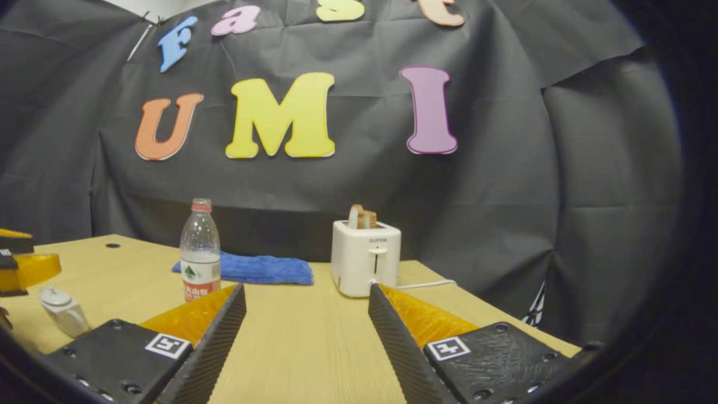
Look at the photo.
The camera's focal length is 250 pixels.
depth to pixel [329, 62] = 73.2 cm.
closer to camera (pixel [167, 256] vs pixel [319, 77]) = Pixel [167, 256].
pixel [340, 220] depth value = 74.9 cm.
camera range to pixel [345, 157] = 73.8 cm.
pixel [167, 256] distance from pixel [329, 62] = 89.0 cm.
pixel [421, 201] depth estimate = 74.7 cm.
